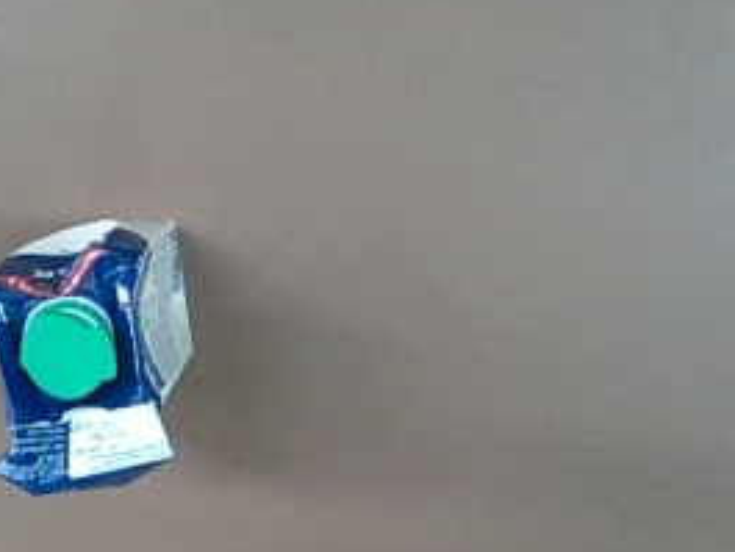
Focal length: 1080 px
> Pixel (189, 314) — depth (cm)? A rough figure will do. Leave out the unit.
54
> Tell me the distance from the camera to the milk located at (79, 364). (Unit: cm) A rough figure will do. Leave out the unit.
35
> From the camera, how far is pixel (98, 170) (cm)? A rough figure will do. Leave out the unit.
53
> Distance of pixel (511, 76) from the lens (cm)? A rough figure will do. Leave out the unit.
55
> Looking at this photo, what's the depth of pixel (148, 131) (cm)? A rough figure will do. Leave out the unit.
53
